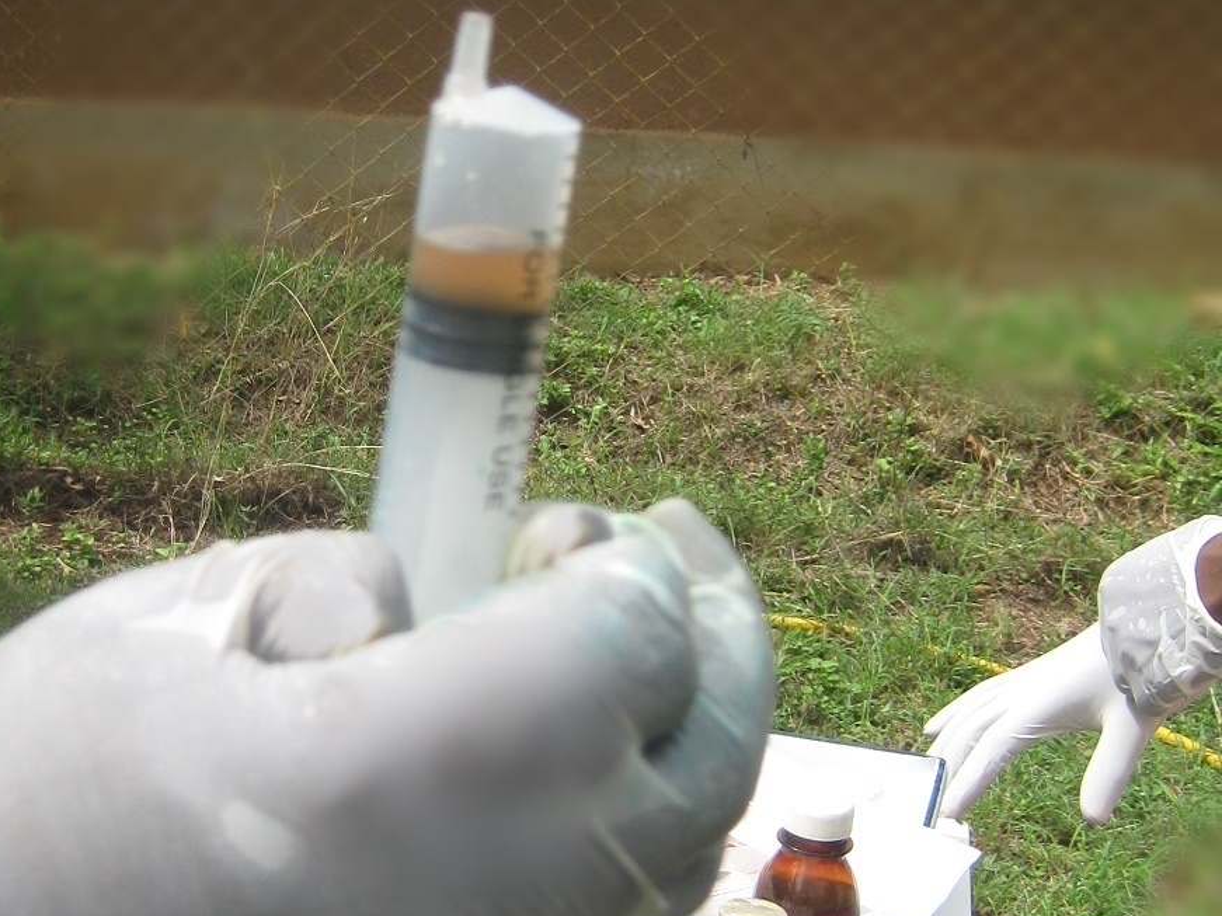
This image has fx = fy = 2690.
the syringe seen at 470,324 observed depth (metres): 0.386
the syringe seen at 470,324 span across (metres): 0.020
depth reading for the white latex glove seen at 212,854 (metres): 0.352
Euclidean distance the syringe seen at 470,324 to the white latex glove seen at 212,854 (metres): 0.084
